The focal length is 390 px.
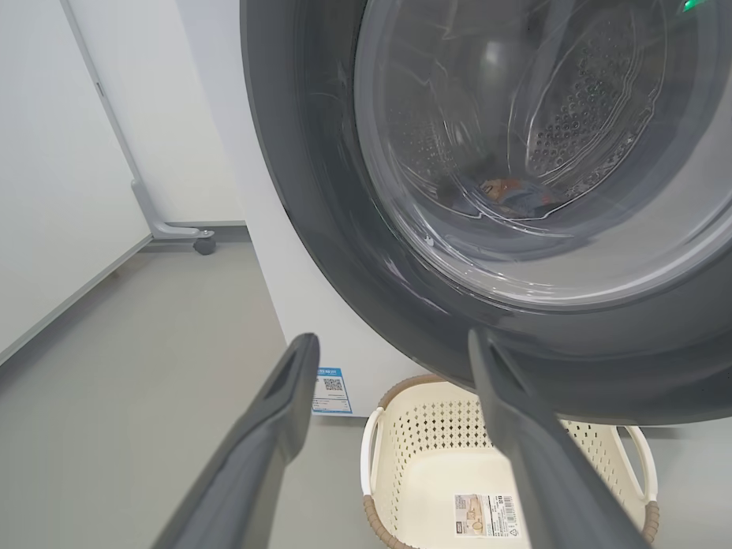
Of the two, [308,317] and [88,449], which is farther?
[88,449]

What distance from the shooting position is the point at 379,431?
44.6 centimetres

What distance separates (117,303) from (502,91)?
995mm

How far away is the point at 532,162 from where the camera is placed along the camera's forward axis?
0.373m

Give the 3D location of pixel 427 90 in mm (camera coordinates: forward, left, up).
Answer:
(345, -57, 166)

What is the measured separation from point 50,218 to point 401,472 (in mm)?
842

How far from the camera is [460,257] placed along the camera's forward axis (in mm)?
397

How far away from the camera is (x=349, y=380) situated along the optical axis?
21.54 inches

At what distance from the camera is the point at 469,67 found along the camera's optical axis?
33.6 centimetres

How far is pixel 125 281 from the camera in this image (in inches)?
41.53

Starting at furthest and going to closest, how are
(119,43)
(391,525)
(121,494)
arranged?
(119,43) → (121,494) → (391,525)

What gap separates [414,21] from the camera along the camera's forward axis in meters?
0.310

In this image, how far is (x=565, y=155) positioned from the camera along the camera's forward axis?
361 millimetres

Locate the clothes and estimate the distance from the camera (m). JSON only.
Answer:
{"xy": [503, 190], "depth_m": 0.394}

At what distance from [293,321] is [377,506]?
0.231 metres

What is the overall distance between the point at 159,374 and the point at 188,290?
27.6 cm

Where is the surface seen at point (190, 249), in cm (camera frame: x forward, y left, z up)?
(116.3, 51.4, 7.1)

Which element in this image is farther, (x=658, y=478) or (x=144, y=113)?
(x=144, y=113)
